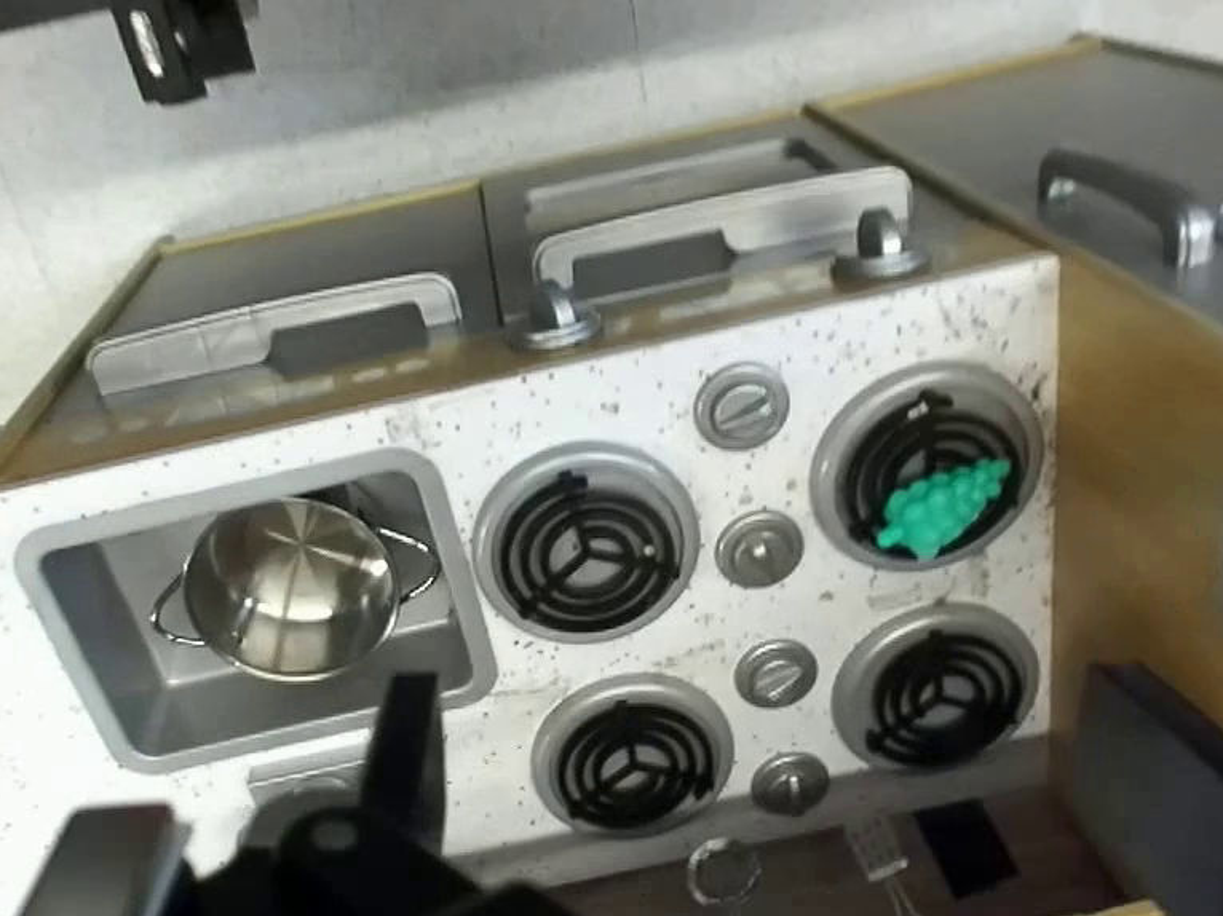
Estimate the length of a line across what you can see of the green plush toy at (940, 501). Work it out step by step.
Real size ≈ 7.3 cm
Edge pixels: (892, 550), (984, 458)
Apparent size = √((984 − 892)² + (550 − 458)²) = 130 px
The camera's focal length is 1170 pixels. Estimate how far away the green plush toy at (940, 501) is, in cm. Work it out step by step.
Distance = focal length × real size ÷ apparent size = 1170 × 7.3 ÷ 130 = 65.7 cm
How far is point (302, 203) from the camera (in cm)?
111.6
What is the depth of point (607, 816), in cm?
79.1
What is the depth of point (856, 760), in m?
0.80
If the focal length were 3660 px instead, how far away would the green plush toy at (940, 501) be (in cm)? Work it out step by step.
Distance = focal length × real size ÷ apparent size = 3660 × 7.3 ÷ 130 = 205.5 cm
